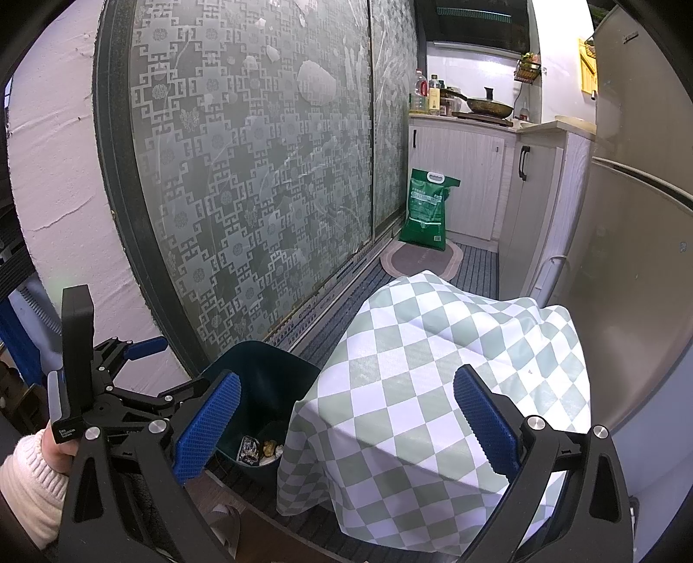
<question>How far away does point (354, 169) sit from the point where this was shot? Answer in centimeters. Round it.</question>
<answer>90</answer>
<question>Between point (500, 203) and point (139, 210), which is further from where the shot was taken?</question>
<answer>point (500, 203)</answer>
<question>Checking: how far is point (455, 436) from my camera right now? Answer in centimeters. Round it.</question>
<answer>18</answer>
